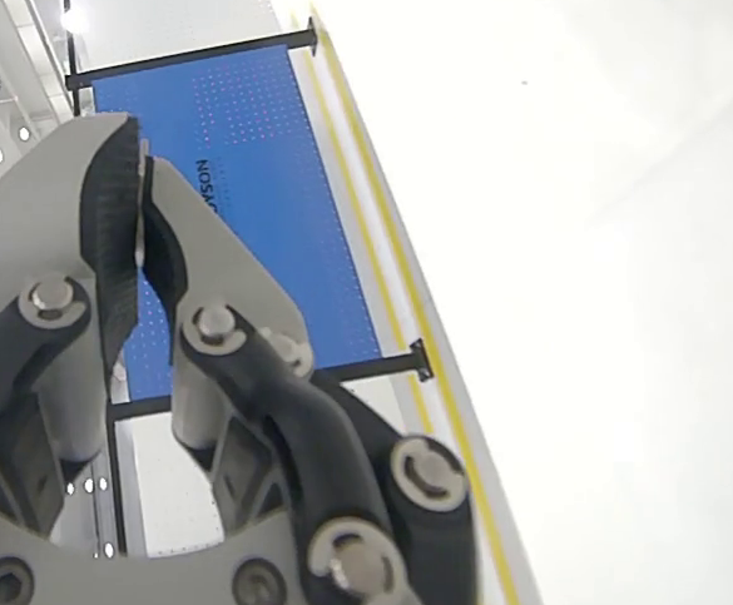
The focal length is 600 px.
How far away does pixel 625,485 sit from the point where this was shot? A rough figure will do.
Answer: It's about 33 centimeters away.
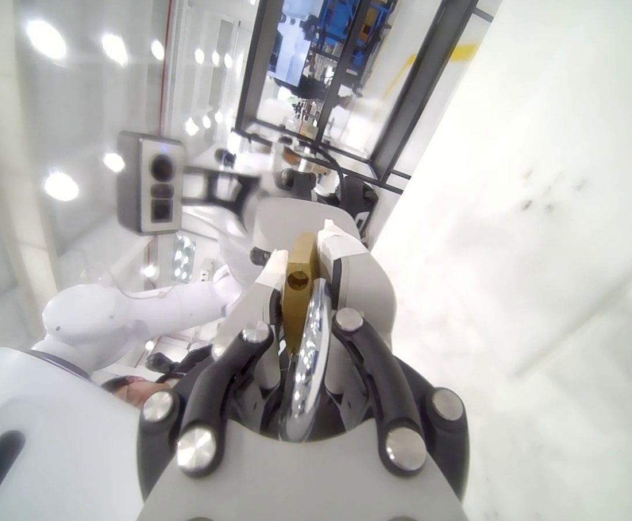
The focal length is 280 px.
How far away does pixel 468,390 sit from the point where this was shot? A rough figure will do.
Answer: It's about 26 centimeters away.
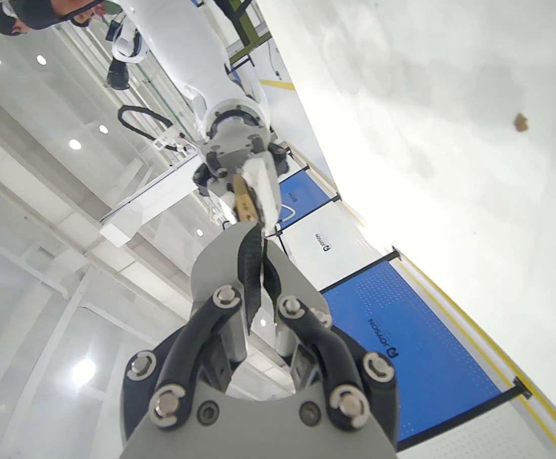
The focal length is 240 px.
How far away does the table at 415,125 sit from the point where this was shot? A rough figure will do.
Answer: It's about 29 centimeters away.
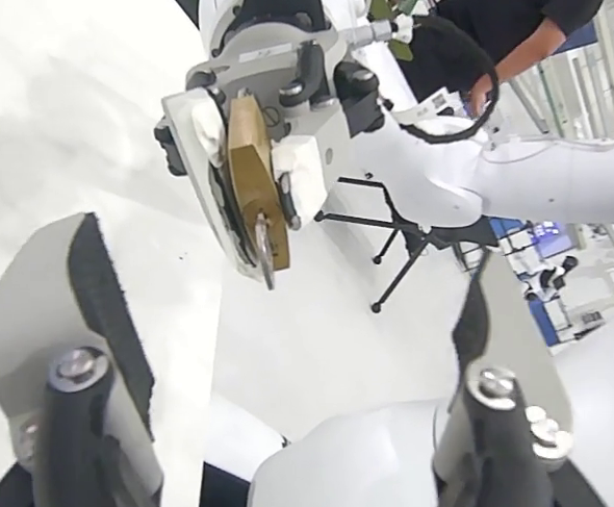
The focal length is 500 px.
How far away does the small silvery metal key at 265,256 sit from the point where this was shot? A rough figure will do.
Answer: It's about 14 centimeters away.
